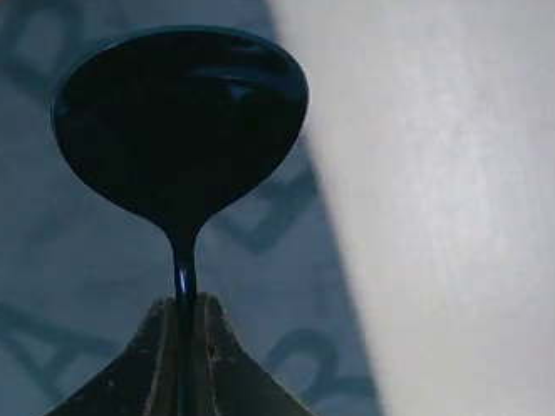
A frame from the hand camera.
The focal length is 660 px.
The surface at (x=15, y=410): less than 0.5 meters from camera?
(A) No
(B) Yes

(B)

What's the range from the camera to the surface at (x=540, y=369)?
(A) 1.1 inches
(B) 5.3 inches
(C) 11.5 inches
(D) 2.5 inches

(C)

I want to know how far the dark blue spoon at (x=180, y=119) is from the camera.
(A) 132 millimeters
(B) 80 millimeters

(A)

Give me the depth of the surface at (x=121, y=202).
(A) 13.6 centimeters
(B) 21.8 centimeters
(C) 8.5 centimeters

(A)

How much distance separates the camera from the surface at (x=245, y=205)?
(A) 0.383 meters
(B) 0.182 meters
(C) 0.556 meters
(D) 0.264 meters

(D)

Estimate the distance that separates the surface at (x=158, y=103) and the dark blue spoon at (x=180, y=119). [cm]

0.6 centimeters.

